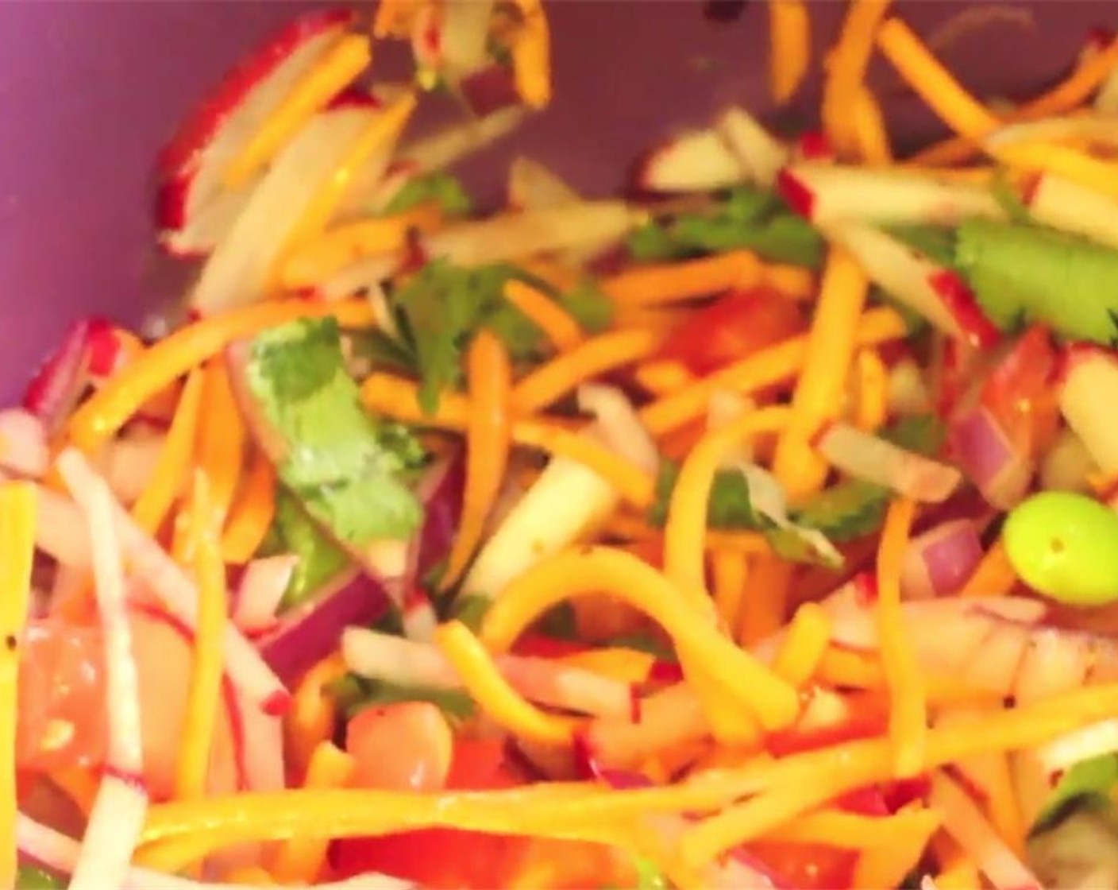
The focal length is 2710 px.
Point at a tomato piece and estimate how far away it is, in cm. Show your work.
Pixel: (734, 329)
Opposite edges: (661, 356), (797, 307)
Size in the image = sqrt((797 - 661)^2 + (356 - 307)^2) = 145 px
Actual size: about 1.7 cm
Depth = focal length * actual size / size in the image = 2710 * 1.7 / 145 = 31.8 cm
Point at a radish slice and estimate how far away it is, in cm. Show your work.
Pixel: (513, 670)
Opposite edges: (341, 647), (632, 698)
Size in the image = sqrt((632 - 341)^2 + (698 - 647)^2) = 295 px
Actual size: about 3.2 cm
Depth = focal length * actual size / size in the image = 2710 * 3.2 / 295 = 29.4 cm
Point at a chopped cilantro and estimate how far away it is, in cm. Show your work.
Pixel: (734, 230)
Opposite edges: (630, 237), (815, 230)
Size in the image = sqrt((815 - 630)^2 + (237 - 230)^2) = 185 px
Actual size: about 2.2 cm
Depth = focal length * actual size / size in the image = 2710 * 2.2 / 185 = 32.2 cm
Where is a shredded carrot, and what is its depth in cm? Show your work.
Pixel: (203, 647)
Opposite edges: (197, 797), (203, 473)
Size in the image = sqrt((203 - 197)^2 + (797 - 473)^2) = 324 px
Actual size: about 3.4 cm
Depth = focal length * actual size / size in the image = 2710 * 3.4 / 324 = 28.4 cm
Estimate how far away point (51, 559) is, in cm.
29.5
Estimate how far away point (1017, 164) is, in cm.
30.6
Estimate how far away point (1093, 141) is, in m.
0.308
